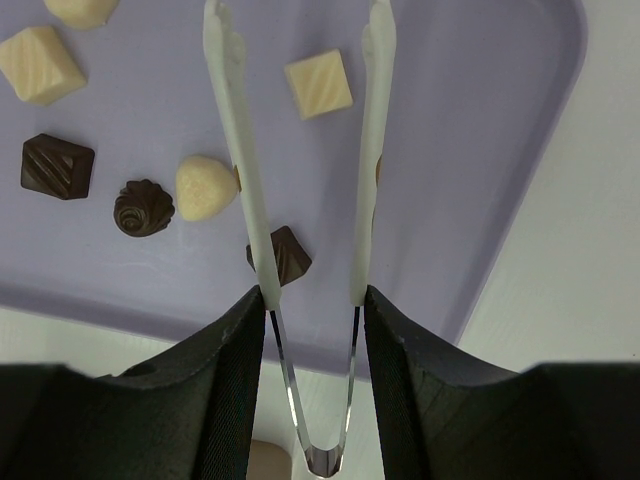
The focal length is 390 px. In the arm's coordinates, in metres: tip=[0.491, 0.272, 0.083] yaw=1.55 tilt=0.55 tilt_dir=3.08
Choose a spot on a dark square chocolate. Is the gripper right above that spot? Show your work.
Dark square chocolate: pixel (56, 165)
Where the gripper would land: (310, 240)
Gap right in the picture: about -0.119 m
Gap up in the picture: about 0.044 m
Picture right, in the arm's axes = (cos(yaw), sin(yaw)) = (cos(1.55), sin(1.55)) = (0.021, 1.000)
Picture up, in the arm's axes = (-sin(yaw), cos(yaw)) = (-1.000, 0.021)
Move = gap right * picture right + gap up * picture up = -0.119 * (0.021, 1.000) + 0.044 * (-1.000, 0.021) = (-0.046, -0.118) m
Target = tip + move = (0.491, 0.272) + (-0.046, -0.118) = (0.445, 0.154) m
Distance to move = sqrt((-0.046)^2 + (-0.118)^2) = 0.127 m
Lined up (within 0.02 m)? 0.127 >= 0.02, so no
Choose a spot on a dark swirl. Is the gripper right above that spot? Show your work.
Dark swirl: pixel (143, 212)
Where the gripper would land: (310, 240)
Gap right in the picture: about -0.081 m
Gap up in the picture: about 0.021 m
Picture right, in the arm's axes = (cos(yaw), sin(yaw)) = (cos(1.55), sin(1.55)) = (0.021, 1.000)
Picture up, in the arm's axes = (-sin(yaw), cos(yaw)) = (-1.000, 0.021)
Move = gap right * picture right + gap up * picture up = -0.081 * (0.021, 1.000) + 0.021 * (-1.000, 0.021) = (-0.023, -0.081) m
Target = tip + move = (0.491, 0.272) + (-0.023, -0.081) = (0.468, 0.191) m
Distance to move = sqrt((-0.023)^2 + (-0.081)^2) = 0.084 m
Lined up (within 0.02 m)? 0.084 >= 0.02, so no
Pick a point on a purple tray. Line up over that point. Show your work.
Purple tray: pixel (487, 69)
Where the gripper would land: (310, 240)
Gap right in the picture: about 0.084 m
Gap up in the picture: about 0.086 m
Picture right, in the arm's axes = (cos(yaw), sin(yaw)) = (cos(1.55), sin(1.55)) = (0.021, 1.000)
Picture up, in the arm's axes = (-sin(yaw), cos(yaw)) = (-1.000, 0.021)
Move = gap right * picture right + gap up * picture up = 0.084 * (0.021, 1.000) + 0.086 * (-1.000, 0.021) = (-0.084, 0.086) m
Target = tip + move = (0.491, 0.272) + (-0.084, 0.086) = (0.407, 0.358) m
Distance to move = sqrt((-0.084)^2 + 0.086^2) = 0.120 m
Already lined up (within 0.02 m)? 0.120 >= 0.02, so no
